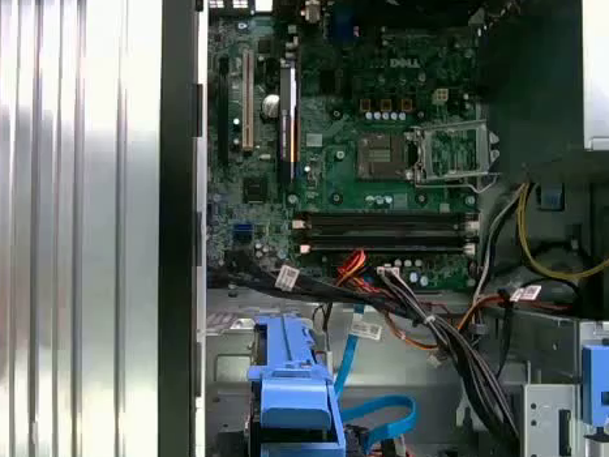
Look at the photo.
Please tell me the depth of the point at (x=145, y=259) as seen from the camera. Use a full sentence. Relative to the camera, the point at (x=145, y=259) sits at a depth of 45.8 centimeters.
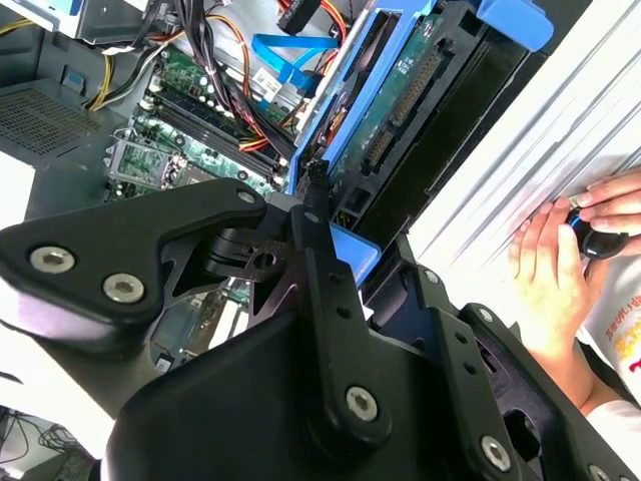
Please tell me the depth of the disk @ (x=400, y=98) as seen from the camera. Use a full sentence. Relative to the camera, the disk @ (x=400, y=98) sits at a depth of 12.2 centimeters.
